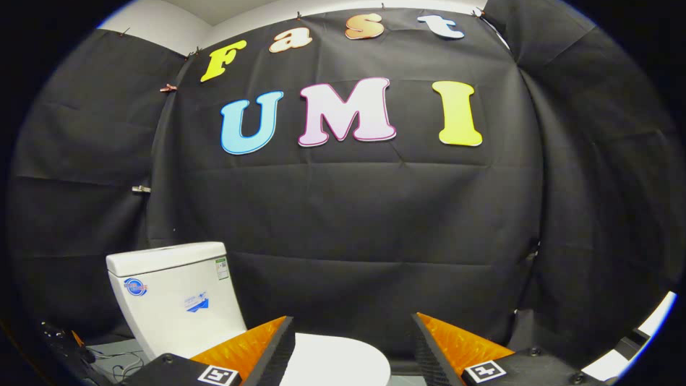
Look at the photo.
Judging by eye, pixel (232, 148) is 95.6 cm from the camera.
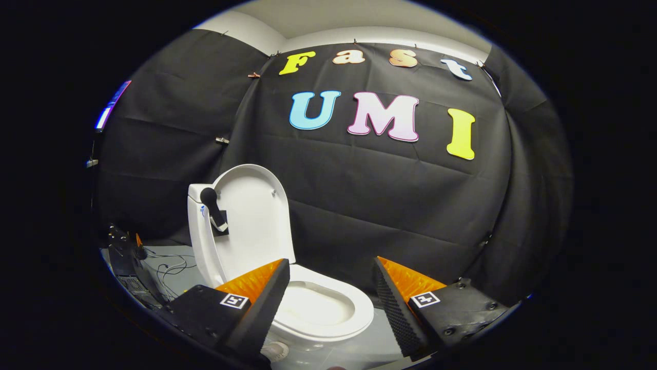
Judging by eye, the black handle near (214, 208) is 31.1 cm from the camera.
